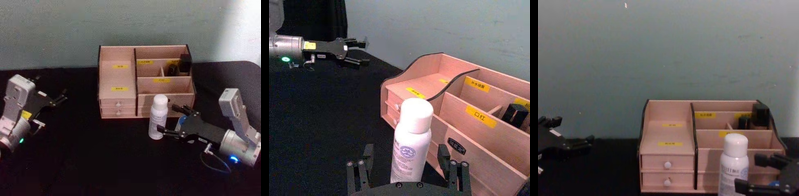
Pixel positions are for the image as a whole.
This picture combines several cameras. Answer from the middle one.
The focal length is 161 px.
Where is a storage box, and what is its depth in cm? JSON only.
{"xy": [465, 110], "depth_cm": 26.9}
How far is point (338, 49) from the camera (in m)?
0.384
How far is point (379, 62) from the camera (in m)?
0.729
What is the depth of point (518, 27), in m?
0.344
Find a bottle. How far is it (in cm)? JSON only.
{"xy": [411, 138], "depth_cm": 17.2}
